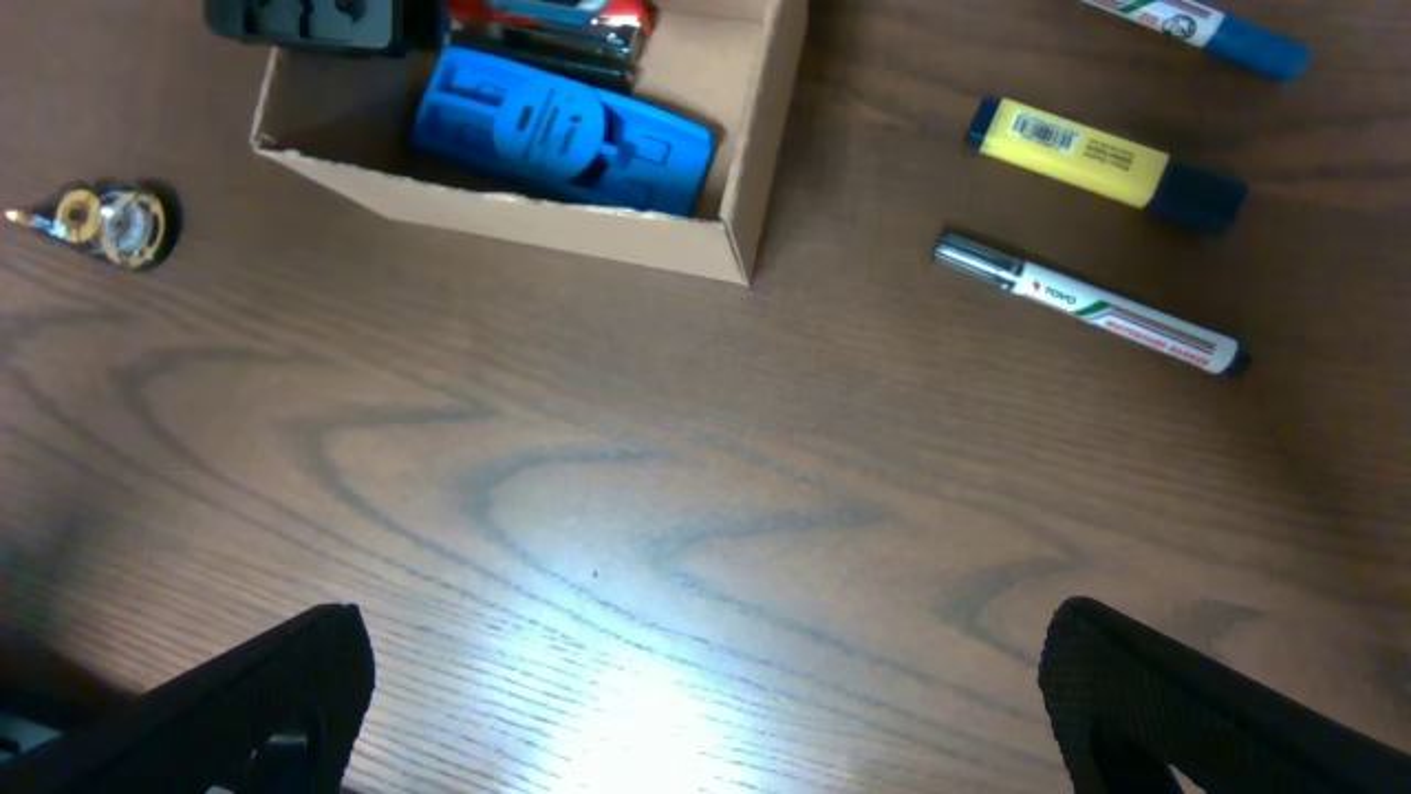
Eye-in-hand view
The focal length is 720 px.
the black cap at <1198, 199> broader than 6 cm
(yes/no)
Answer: No.
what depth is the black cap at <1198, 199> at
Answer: 30.1 cm.
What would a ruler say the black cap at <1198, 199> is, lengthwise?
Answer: 3.3 cm.
